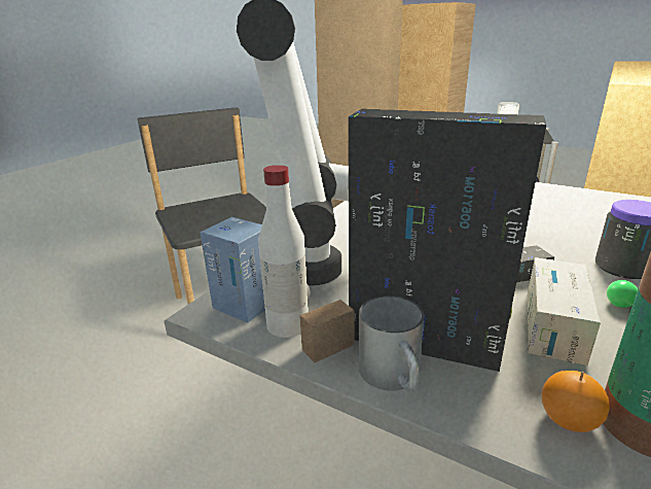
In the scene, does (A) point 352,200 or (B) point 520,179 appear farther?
(A) point 352,200

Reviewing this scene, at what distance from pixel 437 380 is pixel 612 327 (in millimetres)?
278

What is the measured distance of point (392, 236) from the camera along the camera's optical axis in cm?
51.9

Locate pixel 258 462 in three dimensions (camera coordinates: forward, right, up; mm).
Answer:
(1330, -199, -650)

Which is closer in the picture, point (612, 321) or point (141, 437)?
point (612, 321)

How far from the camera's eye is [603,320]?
0.632 metres

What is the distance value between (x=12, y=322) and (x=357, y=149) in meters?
2.141

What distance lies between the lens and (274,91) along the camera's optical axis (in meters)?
0.617

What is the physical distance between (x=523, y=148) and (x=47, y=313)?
2.242 metres

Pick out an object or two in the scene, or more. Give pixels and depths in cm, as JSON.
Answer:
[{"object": "mug", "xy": [390, 347], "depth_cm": 49.4}, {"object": "box", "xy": [442, 220], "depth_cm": 48.9}, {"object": "jar", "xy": [626, 239], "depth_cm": 70.4}]

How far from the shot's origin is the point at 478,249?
0.488 m

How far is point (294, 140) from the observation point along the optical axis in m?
0.647

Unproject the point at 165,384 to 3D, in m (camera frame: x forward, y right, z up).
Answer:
(1.633, -0.587, -0.512)

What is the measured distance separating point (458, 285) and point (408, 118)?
0.198 meters

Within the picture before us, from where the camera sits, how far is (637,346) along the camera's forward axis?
417mm

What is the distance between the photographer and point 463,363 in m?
0.560

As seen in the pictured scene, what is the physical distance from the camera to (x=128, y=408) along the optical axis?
1.535 meters

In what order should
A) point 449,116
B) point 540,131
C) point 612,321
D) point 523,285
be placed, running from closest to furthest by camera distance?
point 540,131 → point 449,116 → point 612,321 → point 523,285
